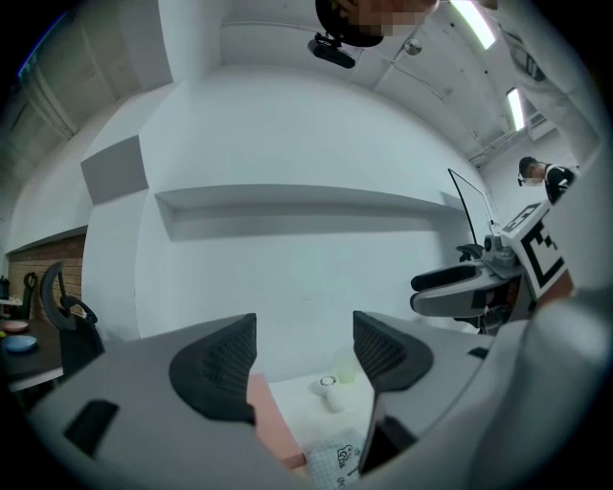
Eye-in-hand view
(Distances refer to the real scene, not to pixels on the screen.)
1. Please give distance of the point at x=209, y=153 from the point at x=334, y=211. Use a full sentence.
In the real scene, the point at x=209, y=153 and the point at x=334, y=211 are separated by 64.3 centimeters, point to point.
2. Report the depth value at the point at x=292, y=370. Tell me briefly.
The camera depth at the point at x=292, y=370 is 49.2 centimeters.
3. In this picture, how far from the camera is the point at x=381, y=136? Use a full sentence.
From the lens, the point at x=381, y=136 is about 80.3 centimeters away.
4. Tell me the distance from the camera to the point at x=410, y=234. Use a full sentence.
The distance from the camera to the point at x=410, y=234 is 83.4 centimeters.
